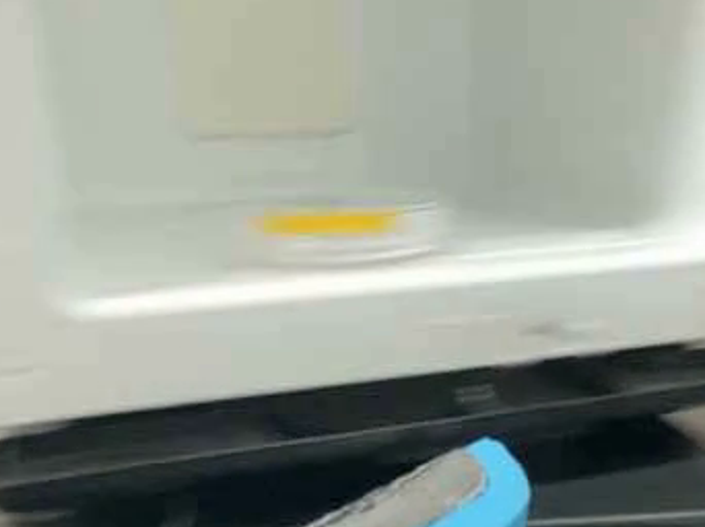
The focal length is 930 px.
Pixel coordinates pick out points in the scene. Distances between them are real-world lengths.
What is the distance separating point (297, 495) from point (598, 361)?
4.92 inches

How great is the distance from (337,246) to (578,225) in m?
0.158

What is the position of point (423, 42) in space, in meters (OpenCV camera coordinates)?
(0.043, -0.132, 0.570)

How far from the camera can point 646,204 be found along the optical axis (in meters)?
0.435

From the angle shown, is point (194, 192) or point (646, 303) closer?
point (646, 303)

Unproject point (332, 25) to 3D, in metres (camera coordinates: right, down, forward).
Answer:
(-0.011, -0.137, 0.552)

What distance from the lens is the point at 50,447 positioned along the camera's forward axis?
0.947 feet

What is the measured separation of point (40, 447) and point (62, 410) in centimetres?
1.4

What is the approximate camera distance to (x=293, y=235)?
32.2 cm

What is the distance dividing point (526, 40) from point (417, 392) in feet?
0.915

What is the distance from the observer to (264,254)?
326 mm

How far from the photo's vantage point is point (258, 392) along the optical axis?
305 mm

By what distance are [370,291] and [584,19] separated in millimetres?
240

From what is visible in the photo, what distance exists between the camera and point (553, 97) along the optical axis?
50.8 cm

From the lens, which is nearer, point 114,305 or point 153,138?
point 114,305

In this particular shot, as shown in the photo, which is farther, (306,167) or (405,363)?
(306,167)

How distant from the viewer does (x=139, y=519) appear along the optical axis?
0.295 m

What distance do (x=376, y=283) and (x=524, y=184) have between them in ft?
0.815

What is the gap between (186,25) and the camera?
529 millimetres

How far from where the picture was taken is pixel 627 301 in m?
0.338

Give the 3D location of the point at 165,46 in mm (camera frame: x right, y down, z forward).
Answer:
(-103, -119, 528)
